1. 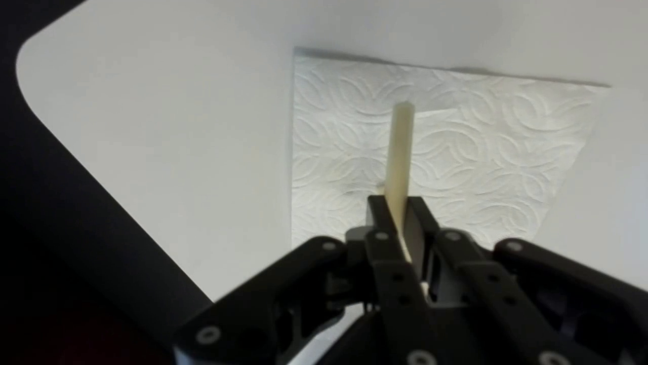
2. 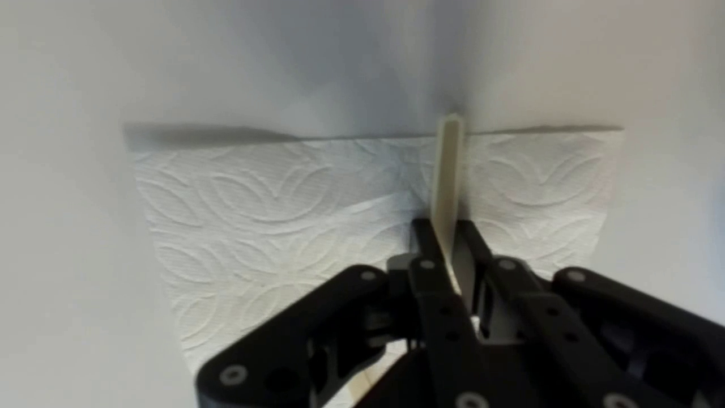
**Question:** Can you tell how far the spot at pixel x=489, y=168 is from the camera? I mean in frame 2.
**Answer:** I'd estimate 15.9cm.

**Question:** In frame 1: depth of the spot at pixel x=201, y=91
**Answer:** That's 23.4cm.

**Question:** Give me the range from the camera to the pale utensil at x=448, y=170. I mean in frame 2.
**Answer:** 15.7cm.

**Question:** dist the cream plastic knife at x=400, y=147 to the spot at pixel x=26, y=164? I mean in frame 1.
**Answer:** My estimate is 62.6cm.

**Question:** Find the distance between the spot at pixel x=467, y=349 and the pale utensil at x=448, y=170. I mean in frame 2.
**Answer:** Best guess: 8.5cm.

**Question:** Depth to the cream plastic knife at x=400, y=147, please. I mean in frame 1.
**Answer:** The cream plastic knife at x=400, y=147 sits about 16.4cm away.

